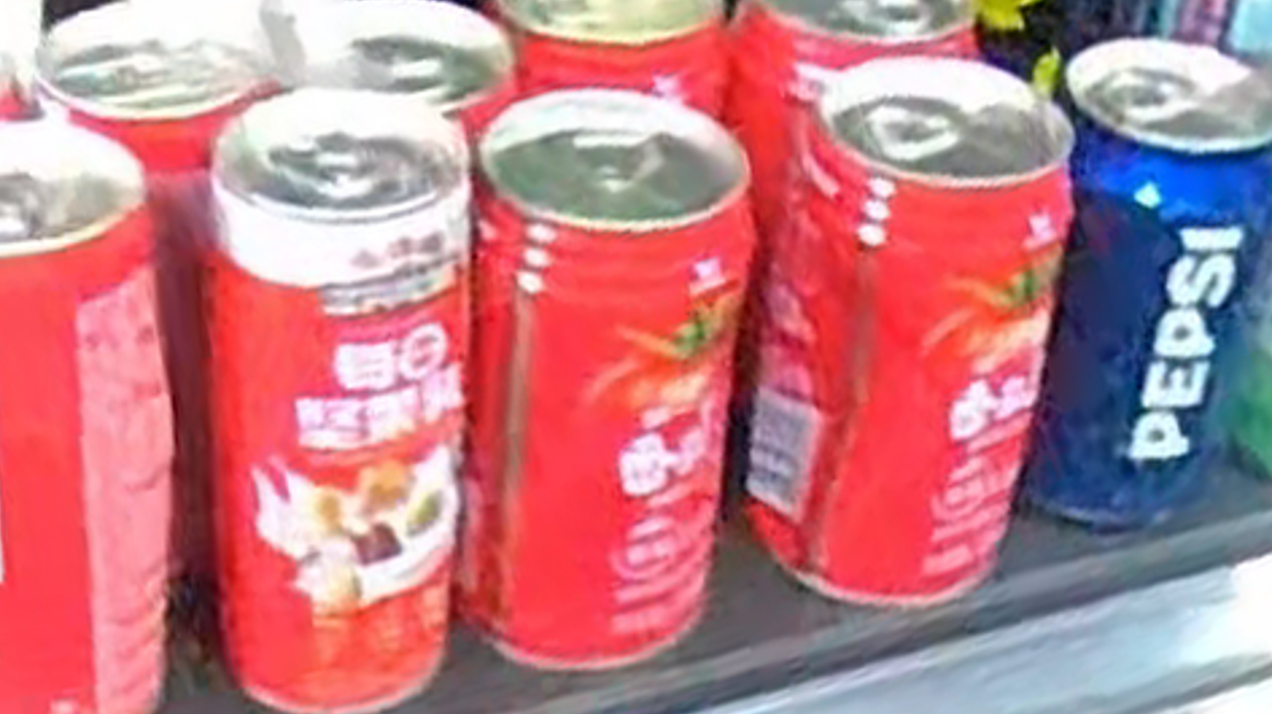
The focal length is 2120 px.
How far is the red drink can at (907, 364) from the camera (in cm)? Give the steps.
Endpoints: (949, 59), (854, 603)
Actual size ≈ 13.9 cm
Size in the image = √((949 − 854)² + (603 − 59)²) = 552 px
Distance = focal length × actual size ÷ size in the image = 2120 × 13.9 ÷ 552 = 53.4 cm
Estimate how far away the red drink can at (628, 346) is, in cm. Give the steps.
Endpoints: (617, 88), (603, 671)
Actual size ≈ 13.8 cm
Size in the image = √((617 − 603)² + (671 − 88)²) = 583 px
Distance = focal length × actual size ÷ size in the image = 2120 × 13.8 ÷ 583 = 50.2 cm
